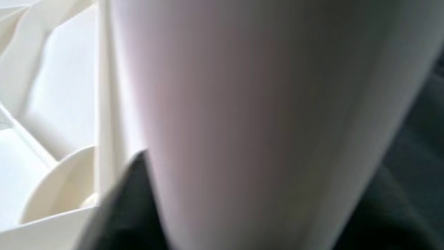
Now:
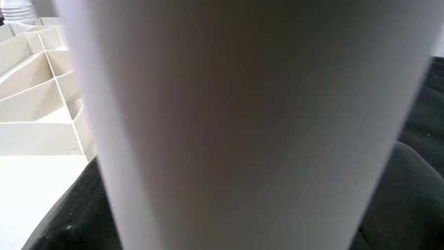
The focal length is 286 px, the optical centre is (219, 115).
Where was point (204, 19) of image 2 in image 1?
out of view
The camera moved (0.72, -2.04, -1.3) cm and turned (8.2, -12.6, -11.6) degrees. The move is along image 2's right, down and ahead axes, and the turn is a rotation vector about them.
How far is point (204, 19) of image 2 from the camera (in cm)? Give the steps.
Same point in image 1: out of view, so can't triangulate
Depth by eye ≈ 4.5 cm
